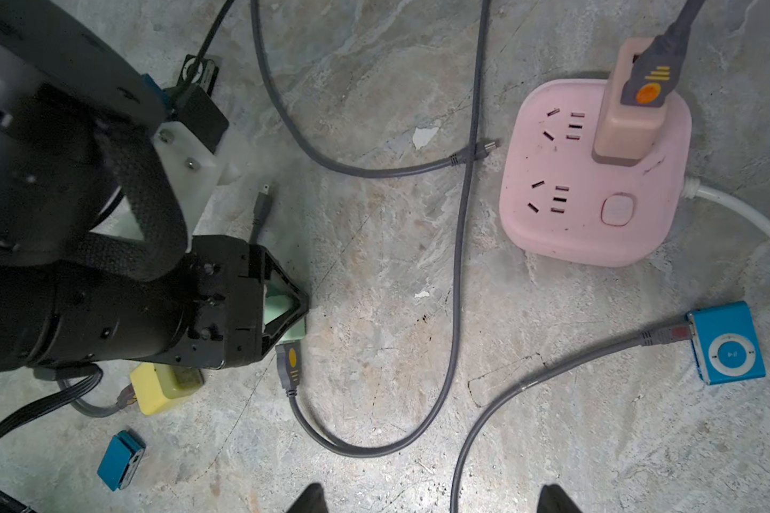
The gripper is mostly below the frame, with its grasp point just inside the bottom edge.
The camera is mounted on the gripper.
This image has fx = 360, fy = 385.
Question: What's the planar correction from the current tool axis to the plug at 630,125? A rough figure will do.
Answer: right: 95 millimetres, up: 81 millimetres

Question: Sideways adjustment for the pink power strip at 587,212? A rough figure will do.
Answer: right: 92 millimetres

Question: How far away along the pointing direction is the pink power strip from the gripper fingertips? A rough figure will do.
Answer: 151 millimetres

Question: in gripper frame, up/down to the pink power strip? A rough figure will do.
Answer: up: 36 millimetres

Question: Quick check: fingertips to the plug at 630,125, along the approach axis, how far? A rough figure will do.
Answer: 128 millimetres

